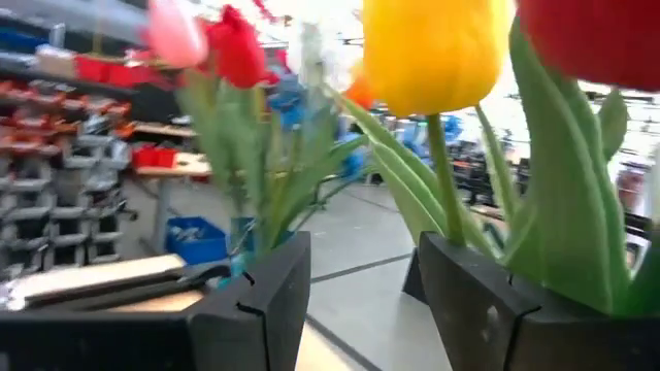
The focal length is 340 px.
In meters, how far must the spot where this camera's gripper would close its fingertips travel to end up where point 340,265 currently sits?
3.062

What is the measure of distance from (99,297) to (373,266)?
2.791m

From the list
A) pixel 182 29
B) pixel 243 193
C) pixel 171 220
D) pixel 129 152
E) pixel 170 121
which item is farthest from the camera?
pixel 170 121

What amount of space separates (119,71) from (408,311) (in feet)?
8.235

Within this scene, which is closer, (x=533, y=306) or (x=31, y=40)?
(x=533, y=306)

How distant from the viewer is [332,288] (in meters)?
2.659

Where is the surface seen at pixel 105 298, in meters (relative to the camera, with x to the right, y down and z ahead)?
(-0.428, 0.210, 0.628)

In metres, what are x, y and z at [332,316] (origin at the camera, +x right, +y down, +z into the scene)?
(0.010, 0.878, 2.267)

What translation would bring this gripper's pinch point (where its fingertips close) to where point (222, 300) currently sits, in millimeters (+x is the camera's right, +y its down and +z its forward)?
(-31, 2, -48)

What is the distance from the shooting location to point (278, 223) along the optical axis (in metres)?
0.294

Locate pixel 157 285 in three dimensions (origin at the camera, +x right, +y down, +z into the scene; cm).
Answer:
(-36.7, 20.7, 70.0)

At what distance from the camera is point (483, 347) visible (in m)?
0.070

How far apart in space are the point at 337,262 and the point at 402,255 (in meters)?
0.903

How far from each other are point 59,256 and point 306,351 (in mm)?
2155

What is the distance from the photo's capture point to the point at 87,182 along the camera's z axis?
1.898 meters

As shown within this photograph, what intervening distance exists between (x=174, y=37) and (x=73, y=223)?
87.09 inches

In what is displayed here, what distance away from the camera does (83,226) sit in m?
1.948

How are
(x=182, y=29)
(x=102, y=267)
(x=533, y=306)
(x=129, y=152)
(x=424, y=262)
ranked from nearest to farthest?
1. (x=533, y=306)
2. (x=424, y=262)
3. (x=182, y=29)
4. (x=102, y=267)
5. (x=129, y=152)

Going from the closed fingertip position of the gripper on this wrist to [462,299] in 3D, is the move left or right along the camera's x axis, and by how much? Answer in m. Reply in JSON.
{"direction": "right", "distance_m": 0.020}

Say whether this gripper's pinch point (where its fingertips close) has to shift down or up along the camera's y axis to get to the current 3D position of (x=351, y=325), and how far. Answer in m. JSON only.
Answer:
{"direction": "down", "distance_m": 0.893}

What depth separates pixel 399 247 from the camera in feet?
12.790

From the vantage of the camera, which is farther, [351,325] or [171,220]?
[171,220]

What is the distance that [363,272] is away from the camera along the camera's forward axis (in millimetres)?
3052

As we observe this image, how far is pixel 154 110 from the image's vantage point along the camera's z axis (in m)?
4.407

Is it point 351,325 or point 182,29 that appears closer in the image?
point 182,29

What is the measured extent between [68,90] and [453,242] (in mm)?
2292

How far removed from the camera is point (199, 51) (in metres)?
0.232
